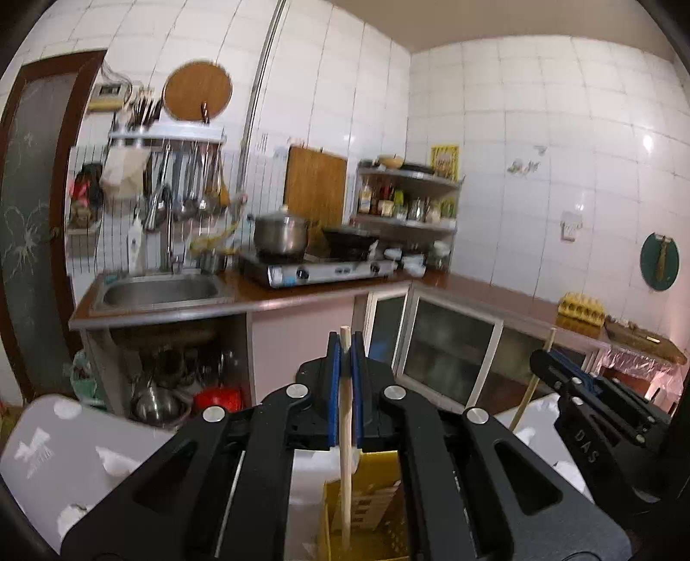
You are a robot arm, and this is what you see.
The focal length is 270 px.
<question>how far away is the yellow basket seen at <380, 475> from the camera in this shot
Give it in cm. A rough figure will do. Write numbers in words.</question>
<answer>sixteen centimetres</answer>
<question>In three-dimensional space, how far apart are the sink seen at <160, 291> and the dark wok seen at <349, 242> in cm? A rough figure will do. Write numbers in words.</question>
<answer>ninety-one centimetres</answer>
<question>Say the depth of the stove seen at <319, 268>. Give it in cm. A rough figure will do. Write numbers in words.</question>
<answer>one hundred ten centimetres</answer>
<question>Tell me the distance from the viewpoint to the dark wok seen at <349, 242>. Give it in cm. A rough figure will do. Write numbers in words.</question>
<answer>one hundred thirty-four centimetres</answer>
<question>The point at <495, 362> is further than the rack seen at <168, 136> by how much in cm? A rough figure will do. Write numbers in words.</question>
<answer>twenty-four centimetres</answer>
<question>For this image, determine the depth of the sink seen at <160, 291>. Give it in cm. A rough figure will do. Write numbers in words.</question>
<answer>eighty-one centimetres</answer>
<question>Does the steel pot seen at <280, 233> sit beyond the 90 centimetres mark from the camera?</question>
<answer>yes</answer>
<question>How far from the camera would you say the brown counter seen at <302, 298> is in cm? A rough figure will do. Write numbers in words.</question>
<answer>ninety-seven centimetres</answer>
